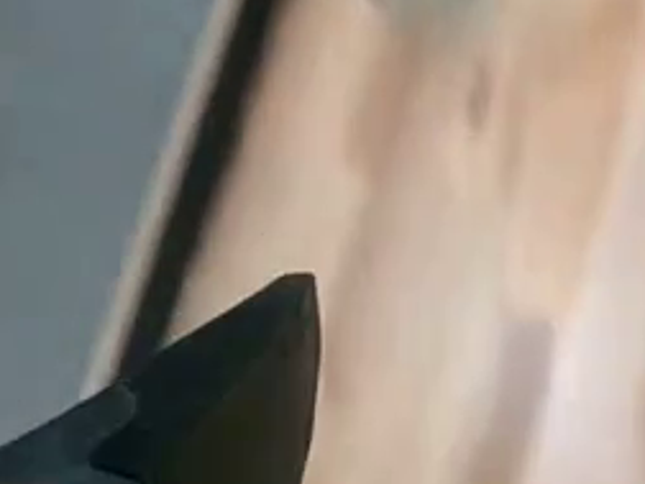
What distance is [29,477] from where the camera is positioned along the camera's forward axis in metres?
0.06

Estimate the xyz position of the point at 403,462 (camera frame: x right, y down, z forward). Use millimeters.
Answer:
(44, 117, 450)

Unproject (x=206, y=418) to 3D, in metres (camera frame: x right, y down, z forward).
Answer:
(-0.009, 0.015, 0.072)

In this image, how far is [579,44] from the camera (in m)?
0.44

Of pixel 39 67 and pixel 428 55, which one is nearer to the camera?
pixel 428 55

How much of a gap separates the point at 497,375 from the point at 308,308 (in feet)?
1.15

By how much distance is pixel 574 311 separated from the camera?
1.391ft

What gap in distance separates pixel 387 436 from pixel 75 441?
401 mm

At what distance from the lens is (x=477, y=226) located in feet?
1.49

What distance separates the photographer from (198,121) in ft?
1.70

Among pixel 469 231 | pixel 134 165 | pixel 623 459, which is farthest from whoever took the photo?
pixel 134 165

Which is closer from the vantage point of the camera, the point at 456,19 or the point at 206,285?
the point at 456,19

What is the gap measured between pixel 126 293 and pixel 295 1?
0.21 m

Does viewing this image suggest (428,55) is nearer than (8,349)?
Yes

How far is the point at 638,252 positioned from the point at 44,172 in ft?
4.89

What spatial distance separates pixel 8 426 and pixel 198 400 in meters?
1.71

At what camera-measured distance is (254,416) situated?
0.08 m

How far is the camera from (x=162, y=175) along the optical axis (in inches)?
20.91

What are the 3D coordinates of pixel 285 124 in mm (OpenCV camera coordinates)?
(-21, -73, 514)

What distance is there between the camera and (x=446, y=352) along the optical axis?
0.45 meters

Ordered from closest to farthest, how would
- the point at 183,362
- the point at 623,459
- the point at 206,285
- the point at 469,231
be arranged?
the point at 183,362 → the point at 623,459 → the point at 469,231 → the point at 206,285

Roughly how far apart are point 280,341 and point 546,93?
1.286 ft

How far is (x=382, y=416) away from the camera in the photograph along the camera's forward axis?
0.46m
